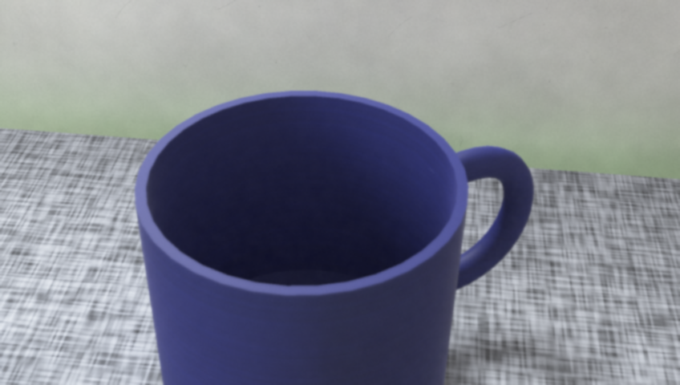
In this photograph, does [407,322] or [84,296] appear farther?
[84,296]

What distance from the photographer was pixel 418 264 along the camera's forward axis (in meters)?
0.23

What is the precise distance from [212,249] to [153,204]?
5.0 centimetres

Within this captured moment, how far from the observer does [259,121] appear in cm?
28.9

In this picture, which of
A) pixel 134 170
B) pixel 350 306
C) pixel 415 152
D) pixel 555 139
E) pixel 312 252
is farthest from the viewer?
pixel 555 139

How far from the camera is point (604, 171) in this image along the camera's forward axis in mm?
436

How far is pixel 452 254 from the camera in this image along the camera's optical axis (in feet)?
0.80

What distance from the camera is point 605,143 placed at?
1.400ft

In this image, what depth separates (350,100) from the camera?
285 mm

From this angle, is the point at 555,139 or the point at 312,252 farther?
the point at 555,139

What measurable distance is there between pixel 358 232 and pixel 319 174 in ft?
0.09

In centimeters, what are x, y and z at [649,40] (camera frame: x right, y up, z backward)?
(13.1, 6.4, -39.3)

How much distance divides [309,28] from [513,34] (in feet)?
0.29

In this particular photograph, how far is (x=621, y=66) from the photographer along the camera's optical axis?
1.319 ft

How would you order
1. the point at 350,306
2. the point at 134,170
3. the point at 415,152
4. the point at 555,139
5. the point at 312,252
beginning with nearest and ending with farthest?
the point at 350,306, the point at 415,152, the point at 312,252, the point at 134,170, the point at 555,139

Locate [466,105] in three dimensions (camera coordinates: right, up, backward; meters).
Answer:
(0.058, 0.040, -0.422)

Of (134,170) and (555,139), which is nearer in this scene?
(134,170)

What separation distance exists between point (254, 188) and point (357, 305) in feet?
0.30

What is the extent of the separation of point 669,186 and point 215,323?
0.23m

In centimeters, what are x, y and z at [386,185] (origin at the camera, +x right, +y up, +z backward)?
(1.5, 0.2, -29.7)

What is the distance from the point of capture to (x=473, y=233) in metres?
0.36

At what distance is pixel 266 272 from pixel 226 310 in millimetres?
103

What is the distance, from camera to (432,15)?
1.301 feet
